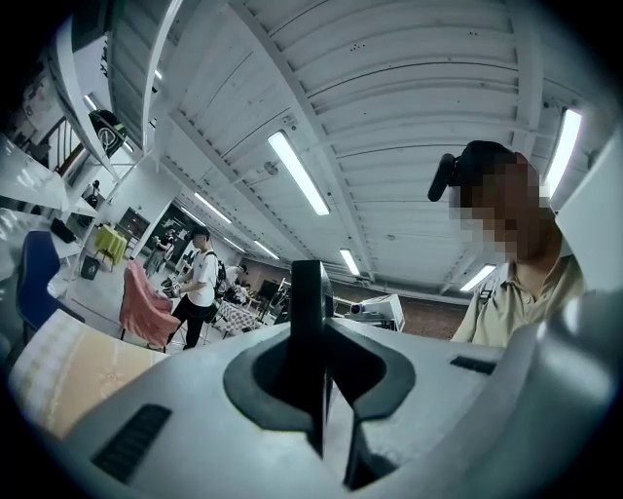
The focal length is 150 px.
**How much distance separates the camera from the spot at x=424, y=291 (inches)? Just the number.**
120.6

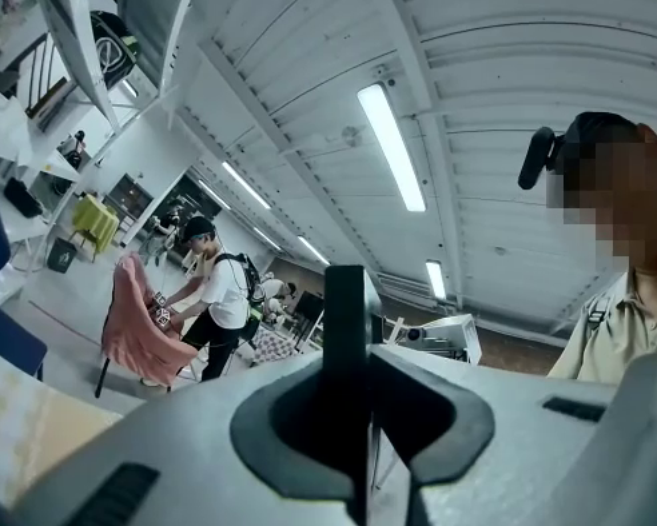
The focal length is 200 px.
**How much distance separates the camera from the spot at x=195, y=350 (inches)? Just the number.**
48.1

